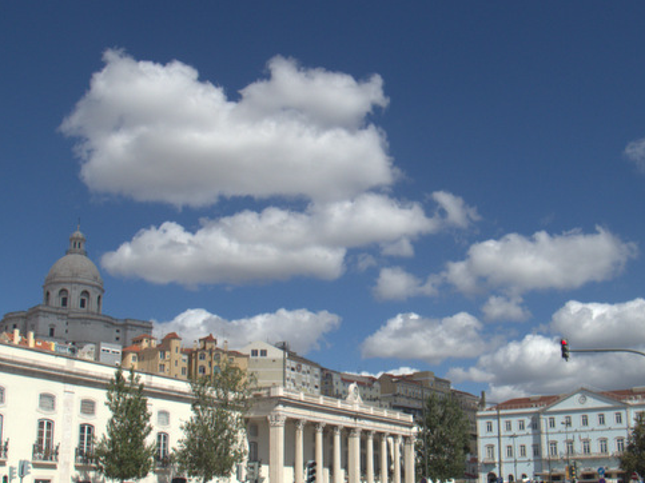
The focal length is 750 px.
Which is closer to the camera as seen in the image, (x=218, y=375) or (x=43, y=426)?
(x=43, y=426)

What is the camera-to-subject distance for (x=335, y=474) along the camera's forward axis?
7382cm

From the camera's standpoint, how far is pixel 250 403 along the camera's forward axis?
182 ft

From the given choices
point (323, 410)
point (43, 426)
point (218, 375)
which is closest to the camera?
point (43, 426)

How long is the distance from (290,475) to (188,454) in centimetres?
1768

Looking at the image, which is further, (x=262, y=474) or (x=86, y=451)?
(x=262, y=474)

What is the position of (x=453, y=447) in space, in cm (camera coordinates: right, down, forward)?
(1342, 2124, 7548)

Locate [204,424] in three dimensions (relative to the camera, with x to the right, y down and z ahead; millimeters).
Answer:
(-8323, 13072, 52782)

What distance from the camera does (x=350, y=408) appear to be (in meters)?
76.1

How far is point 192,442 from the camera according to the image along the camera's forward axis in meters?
52.3

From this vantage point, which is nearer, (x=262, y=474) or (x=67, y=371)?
(x=67, y=371)

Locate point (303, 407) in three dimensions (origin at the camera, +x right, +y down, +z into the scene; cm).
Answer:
(-173, 1548, 6887)

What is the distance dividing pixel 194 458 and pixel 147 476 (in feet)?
11.5

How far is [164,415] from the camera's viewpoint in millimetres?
56029

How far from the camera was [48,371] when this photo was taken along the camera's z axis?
4742cm

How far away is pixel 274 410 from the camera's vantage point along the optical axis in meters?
65.2

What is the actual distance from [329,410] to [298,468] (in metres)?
7.70

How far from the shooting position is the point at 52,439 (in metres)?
46.9

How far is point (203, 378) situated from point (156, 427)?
5011 millimetres

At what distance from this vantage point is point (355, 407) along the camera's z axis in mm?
77259

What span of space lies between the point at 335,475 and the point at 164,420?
2430 centimetres

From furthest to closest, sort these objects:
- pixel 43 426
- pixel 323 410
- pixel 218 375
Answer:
pixel 323 410 → pixel 218 375 → pixel 43 426

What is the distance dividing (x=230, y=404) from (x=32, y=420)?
13596 millimetres
